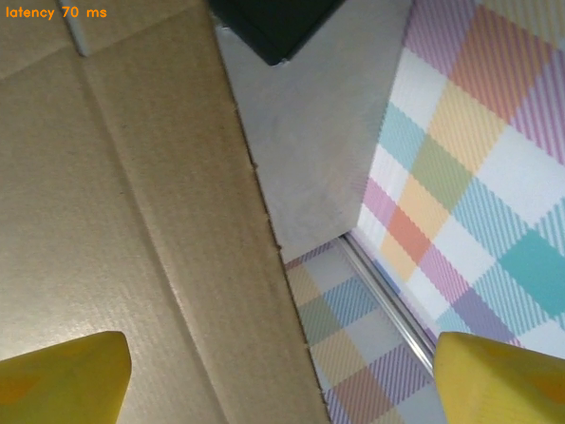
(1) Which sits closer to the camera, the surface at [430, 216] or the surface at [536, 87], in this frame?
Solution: The surface at [536, 87]
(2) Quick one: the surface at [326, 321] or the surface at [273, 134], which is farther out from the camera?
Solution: The surface at [326, 321]
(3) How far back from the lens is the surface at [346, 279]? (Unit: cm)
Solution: 87.6 cm
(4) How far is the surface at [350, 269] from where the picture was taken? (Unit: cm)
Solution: 89.0 cm
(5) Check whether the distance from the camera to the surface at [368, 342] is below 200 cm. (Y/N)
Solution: Y
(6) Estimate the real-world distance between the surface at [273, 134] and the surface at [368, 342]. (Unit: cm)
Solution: 53.6 cm
